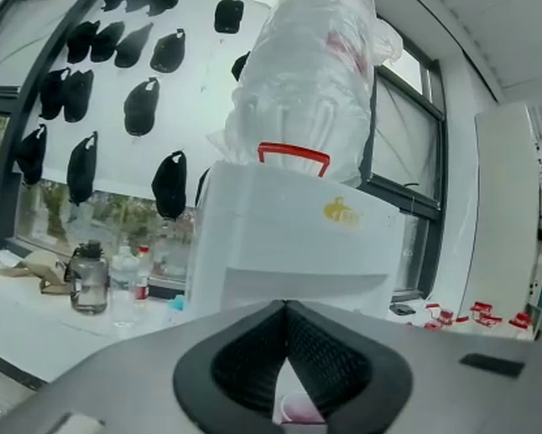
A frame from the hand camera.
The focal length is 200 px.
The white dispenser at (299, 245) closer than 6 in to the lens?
No

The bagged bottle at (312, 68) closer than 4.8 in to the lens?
No

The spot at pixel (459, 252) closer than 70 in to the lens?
Yes

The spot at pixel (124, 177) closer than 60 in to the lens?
Yes

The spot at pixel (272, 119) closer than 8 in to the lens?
No

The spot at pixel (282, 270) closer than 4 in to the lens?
No

